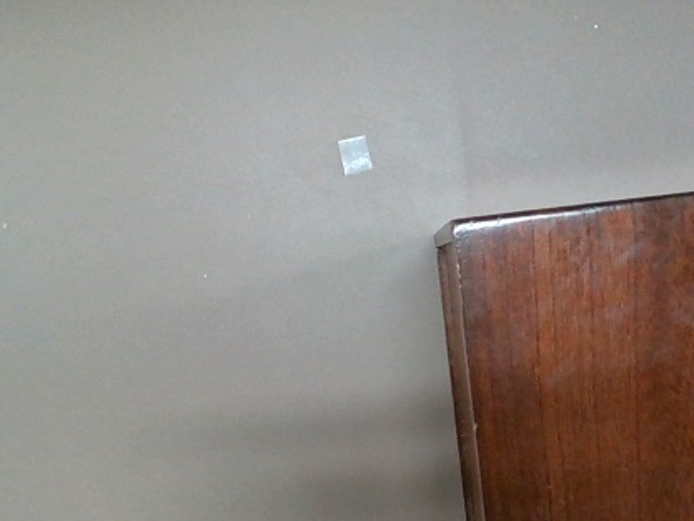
true distance pixel (168, 104) to pixel (651, 283) = 41.5 cm.
pixel (35, 280) distance from lens = 57.6 cm.
pixel (305, 483) z distance from camera = 55.8 cm.
nearer the camera, pixel (37, 230) or pixel (651, 283) = Pixel (651, 283).
closer to camera (pixel (168, 104) vs pixel (599, 268)) = Pixel (599, 268).
pixel (531, 228) camera distance = 34.2 cm.
